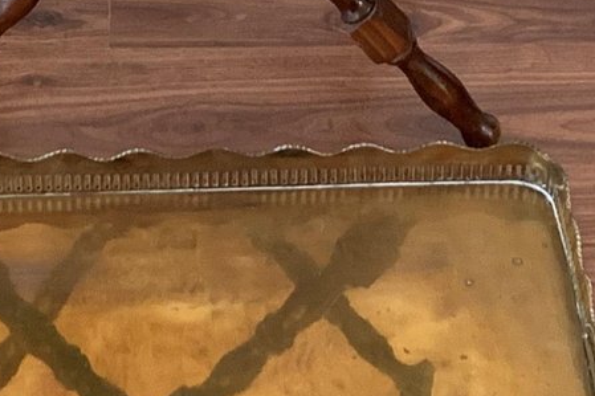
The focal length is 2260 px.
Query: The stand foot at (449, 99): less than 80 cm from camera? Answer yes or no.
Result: no
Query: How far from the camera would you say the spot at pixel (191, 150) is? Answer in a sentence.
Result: The estimated depth of the spot at pixel (191, 150) from the camera is 164 cm.
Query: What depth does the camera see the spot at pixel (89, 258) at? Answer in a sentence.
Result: The depth of the spot at pixel (89, 258) is 156 cm.
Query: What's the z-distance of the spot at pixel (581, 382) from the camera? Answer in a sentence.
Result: The spot at pixel (581, 382) lies at roughly 148 cm from the camera.
